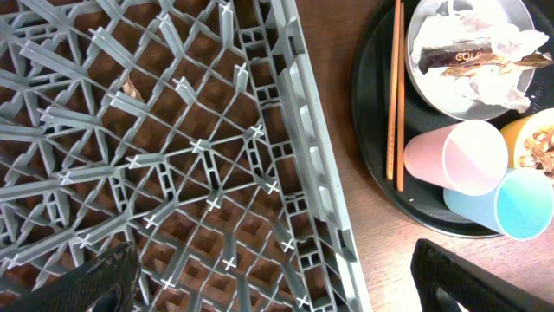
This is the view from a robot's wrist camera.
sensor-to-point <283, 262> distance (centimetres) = 34
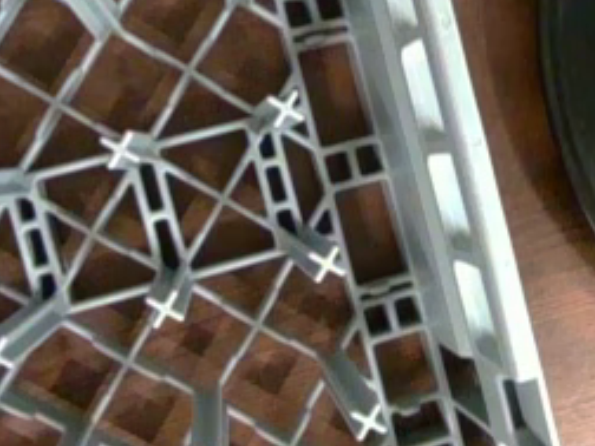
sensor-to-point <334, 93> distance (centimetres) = 33
